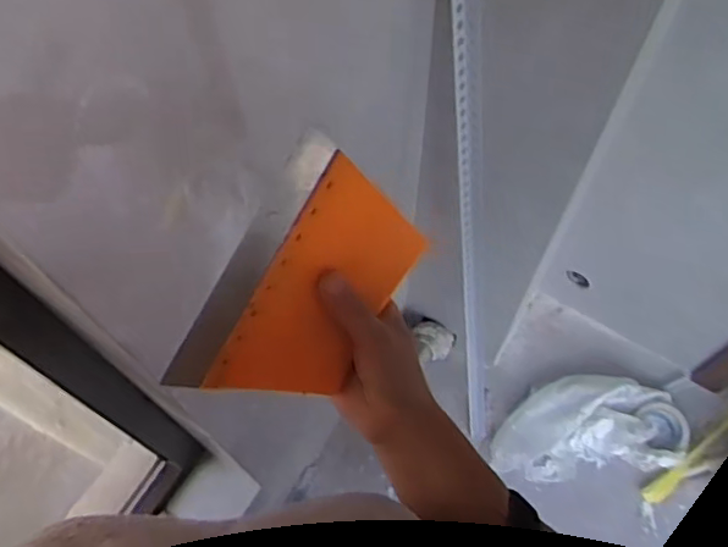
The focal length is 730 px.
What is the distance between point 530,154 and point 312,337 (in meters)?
0.533

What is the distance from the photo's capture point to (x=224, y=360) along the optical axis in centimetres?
44.4

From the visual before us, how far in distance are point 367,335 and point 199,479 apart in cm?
80.6

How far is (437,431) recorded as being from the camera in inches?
19.55

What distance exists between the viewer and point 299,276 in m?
0.445

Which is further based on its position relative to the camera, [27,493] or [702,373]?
[27,493]

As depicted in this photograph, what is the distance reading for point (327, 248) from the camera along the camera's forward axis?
17.52 inches

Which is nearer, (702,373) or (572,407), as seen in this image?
(572,407)

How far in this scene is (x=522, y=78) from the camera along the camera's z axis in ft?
2.666

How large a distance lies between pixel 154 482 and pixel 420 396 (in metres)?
0.835

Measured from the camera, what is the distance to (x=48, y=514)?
1997 millimetres

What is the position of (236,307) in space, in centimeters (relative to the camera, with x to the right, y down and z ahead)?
(-7.6, 2.0, 43.3)

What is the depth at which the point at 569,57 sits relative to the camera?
74.0 centimetres

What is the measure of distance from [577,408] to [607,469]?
15.7cm

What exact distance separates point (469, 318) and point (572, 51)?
51.0cm

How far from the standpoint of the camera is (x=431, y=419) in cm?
49.5

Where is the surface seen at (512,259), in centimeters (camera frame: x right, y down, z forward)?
(21.8, -2.1, 106.7)

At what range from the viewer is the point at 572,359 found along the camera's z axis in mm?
1721

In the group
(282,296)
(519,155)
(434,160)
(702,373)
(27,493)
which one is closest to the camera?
(282,296)

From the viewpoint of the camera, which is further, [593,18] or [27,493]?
[27,493]

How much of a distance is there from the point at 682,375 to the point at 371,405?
1321mm

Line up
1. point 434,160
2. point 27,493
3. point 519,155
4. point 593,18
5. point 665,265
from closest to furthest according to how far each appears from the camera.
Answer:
point 593,18
point 519,155
point 434,160
point 665,265
point 27,493

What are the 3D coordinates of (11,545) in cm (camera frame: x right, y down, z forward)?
(-95.4, 73.6, 196.9)
